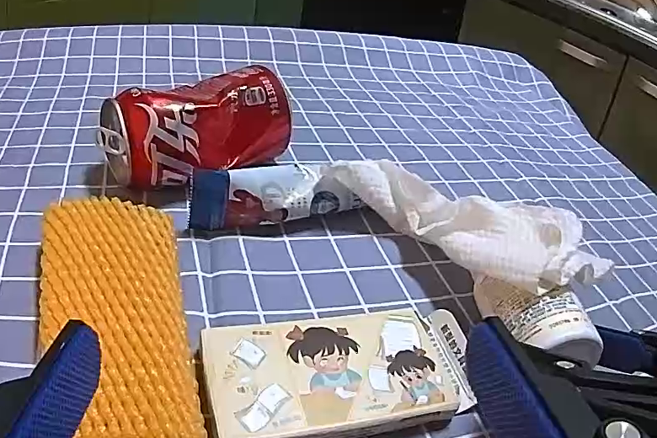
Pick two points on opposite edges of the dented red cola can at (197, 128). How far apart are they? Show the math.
Actual span: about 11.8 cm
Endpoints: (101, 147), (291, 110)
Span in the image = sqrt((291 - 101)^2 + (147 - 110)^2) = 194 px
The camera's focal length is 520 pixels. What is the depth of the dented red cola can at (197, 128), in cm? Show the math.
Distance from the camera = focal length * actual span / span in the image = 520 * 11.8 / 194 = 31.6 cm
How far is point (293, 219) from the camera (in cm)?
28.8
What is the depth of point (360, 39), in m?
0.558
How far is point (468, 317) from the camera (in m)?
0.249
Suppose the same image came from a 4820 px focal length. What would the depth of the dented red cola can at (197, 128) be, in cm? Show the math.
Distance from the camera = focal length * actual span / span in the image = 4820 * 11.8 / 194 = 293.2 cm
